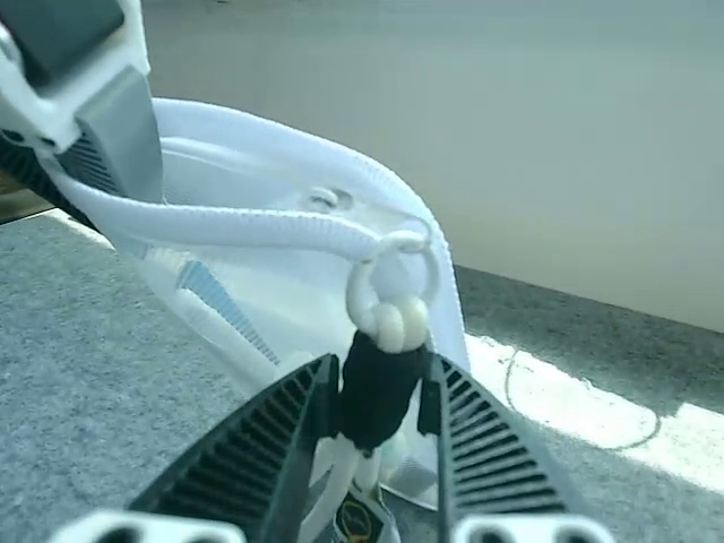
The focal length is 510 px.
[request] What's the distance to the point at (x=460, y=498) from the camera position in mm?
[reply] 82 mm
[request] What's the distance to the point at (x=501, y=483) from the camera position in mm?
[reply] 85 mm
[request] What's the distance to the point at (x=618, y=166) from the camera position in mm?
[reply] 399 mm
